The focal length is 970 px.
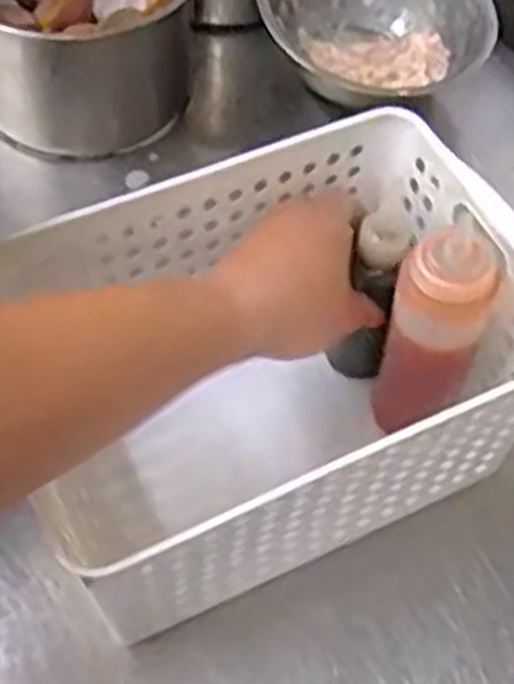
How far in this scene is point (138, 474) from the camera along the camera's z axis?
1.815 feet

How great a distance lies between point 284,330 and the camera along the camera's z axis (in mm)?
426

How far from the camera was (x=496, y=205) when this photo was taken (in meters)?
0.496

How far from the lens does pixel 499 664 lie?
1.649ft

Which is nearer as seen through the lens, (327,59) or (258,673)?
(258,673)

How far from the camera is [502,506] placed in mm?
553

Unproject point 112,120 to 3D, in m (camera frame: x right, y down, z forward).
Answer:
(-0.104, -0.160, 0.697)

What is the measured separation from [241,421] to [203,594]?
0.119m

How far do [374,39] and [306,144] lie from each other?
29.7 centimetres

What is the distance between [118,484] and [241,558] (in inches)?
4.40

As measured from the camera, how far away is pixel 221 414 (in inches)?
22.40

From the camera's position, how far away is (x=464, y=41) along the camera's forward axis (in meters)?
0.713

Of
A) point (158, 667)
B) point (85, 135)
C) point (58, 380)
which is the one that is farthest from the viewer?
point (85, 135)

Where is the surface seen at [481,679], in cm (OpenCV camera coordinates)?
(11.6, 17.5, 49.9)

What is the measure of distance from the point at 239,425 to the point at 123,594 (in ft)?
0.559

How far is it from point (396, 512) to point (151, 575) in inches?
6.47

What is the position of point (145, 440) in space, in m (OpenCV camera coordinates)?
(-0.064, 0.056, 0.554)

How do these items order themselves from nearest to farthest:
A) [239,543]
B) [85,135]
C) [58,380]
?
[58,380] < [239,543] < [85,135]

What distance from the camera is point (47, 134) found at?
27.01 inches

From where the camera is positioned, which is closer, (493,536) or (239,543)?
(239,543)

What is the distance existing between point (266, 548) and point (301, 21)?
446 millimetres

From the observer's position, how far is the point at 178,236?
0.517 meters

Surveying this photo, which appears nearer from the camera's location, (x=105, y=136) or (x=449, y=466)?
(x=449, y=466)
